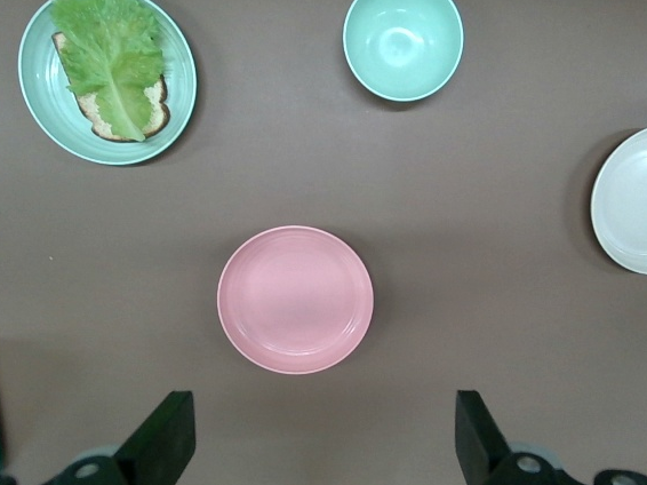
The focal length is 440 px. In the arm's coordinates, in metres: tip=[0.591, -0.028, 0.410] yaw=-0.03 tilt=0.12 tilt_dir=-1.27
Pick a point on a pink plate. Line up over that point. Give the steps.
Pink plate: at (295, 299)
Where the gripper would land: (333, 217)
Gap right in the image ≈ -0.054 m
Gap up in the image ≈ -0.108 m
Image right, in the arm's axes = (cos(yaw), sin(yaw)) = (cos(-0.03), sin(-0.03)) = (1.000, -0.030)
Image up, in the arm's axes = (-sin(yaw), cos(yaw)) = (0.030, 1.000)
Move = gap right × image right + gap up × image up = -0.054 × (1.000, -0.030) + (-0.108) × (0.030, 1.000) = (-0.057, -0.106) m
Target = tip + move = (0.591, -0.028) + (-0.057, -0.106) = (0.534, -0.134) m
Length of the move = √((-0.057)² + (-0.106)²) = 0.120 m
Lined up to begin with (within 0.02 m)? 0.120 ≥ 0.02, so no
